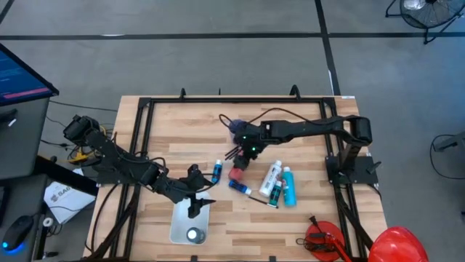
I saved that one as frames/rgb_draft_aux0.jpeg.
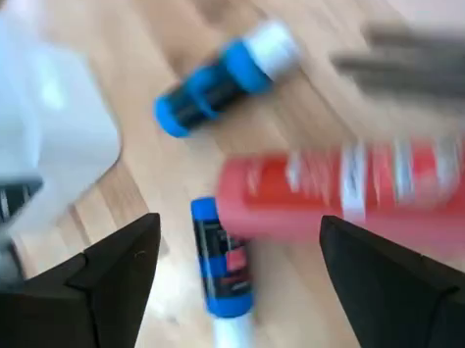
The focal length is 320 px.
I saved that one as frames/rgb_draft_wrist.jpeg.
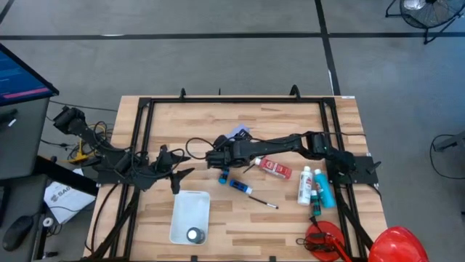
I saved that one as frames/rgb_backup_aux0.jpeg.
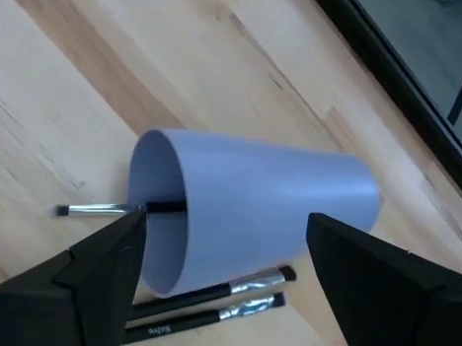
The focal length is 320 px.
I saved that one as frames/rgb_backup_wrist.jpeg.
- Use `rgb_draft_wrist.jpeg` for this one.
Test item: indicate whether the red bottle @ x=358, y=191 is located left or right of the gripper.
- To grasp the red bottle @ x=358, y=191, the jaws have to slide right.
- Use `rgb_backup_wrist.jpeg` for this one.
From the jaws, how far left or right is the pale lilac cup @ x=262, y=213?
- Seen from the wrist camera, the pale lilac cup @ x=262, y=213 is offset from the fingertips by 1.6 cm to the right.
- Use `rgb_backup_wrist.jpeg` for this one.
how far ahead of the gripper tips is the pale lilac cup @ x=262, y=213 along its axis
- The axial distance from the jaws to the pale lilac cup @ x=262, y=213 is 2.5 cm.
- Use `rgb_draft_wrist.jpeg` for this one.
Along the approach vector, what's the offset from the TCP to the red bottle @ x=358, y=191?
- The fingertips would draw even with the red bottle @ x=358, y=191 after a forward move of 2.9 cm.
